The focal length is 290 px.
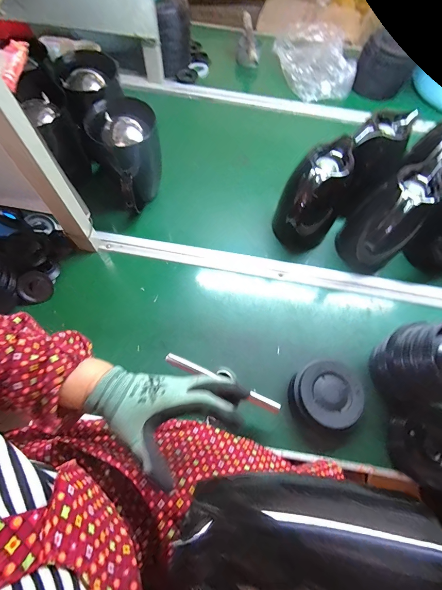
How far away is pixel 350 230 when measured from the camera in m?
0.62

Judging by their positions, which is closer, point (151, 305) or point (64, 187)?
point (64, 187)

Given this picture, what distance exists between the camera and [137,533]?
34.8 centimetres

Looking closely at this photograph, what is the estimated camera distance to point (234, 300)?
1.960 feet

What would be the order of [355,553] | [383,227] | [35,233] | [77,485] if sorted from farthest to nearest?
[35,233], [383,227], [77,485], [355,553]

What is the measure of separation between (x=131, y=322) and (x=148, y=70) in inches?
29.68

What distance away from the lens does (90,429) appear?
422 mm

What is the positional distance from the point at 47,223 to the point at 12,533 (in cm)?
59.4

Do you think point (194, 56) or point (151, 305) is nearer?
point (151, 305)

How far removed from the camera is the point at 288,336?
576mm

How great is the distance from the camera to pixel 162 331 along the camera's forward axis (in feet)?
1.85

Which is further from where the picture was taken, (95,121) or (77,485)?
(95,121)

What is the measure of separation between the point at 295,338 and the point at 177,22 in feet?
2.90

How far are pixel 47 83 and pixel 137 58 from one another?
0.42 metres

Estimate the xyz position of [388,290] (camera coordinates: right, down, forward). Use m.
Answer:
(0.370, -0.011, 0.639)

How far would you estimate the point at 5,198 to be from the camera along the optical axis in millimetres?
579

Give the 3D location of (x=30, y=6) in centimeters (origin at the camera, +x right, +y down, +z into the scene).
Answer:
(-45.0, -68.2, 68.3)

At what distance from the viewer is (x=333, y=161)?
52.5 centimetres

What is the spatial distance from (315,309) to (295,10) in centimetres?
141.5

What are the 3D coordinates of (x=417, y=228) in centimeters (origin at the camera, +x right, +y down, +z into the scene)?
(36.4, -12.4, 53.5)

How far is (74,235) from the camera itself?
57.4cm

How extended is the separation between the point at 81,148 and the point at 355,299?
0.68 meters

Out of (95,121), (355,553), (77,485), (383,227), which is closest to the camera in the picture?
(355,553)
